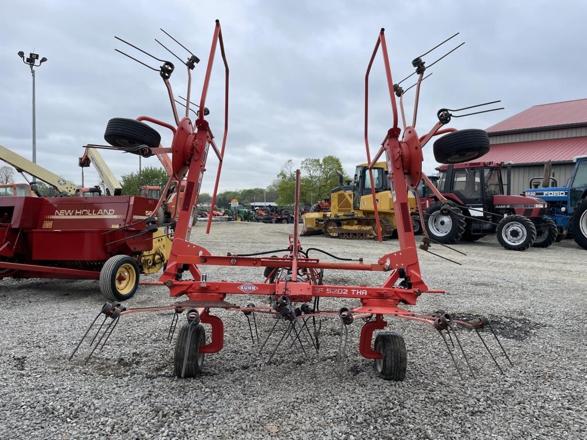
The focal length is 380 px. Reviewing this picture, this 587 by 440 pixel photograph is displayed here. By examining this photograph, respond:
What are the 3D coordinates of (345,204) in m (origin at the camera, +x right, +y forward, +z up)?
(2.01, 14.72, 0.58)

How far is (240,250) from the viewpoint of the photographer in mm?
11109

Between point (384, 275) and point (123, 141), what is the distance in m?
5.74

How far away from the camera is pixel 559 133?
1995 centimetres

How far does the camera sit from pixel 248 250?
11156mm

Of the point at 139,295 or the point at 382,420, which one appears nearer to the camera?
the point at 382,420

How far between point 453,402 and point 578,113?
24.4 m

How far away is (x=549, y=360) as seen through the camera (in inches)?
122

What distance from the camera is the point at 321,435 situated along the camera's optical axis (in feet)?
6.77

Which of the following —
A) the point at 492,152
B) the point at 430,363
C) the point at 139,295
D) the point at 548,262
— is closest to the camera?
the point at 430,363

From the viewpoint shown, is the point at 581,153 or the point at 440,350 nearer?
the point at 440,350

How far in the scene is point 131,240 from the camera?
5.37 metres

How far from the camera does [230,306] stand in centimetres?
257

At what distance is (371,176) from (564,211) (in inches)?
416

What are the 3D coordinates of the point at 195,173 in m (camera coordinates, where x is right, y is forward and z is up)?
(-0.76, 2.99, 0.36)

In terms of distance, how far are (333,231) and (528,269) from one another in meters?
7.61

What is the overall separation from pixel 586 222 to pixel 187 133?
37.2ft

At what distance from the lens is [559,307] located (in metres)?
4.75

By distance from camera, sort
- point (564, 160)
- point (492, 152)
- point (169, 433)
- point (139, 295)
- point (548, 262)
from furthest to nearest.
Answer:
point (492, 152), point (564, 160), point (548, 262), point (139, 295), point (169, 433)

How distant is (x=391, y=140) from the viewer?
3025mm

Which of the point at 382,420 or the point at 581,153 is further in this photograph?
the point at 581,153

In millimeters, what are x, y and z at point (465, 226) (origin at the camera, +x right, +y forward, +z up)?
(5219, 11703, -183)

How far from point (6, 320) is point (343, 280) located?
15.2ft
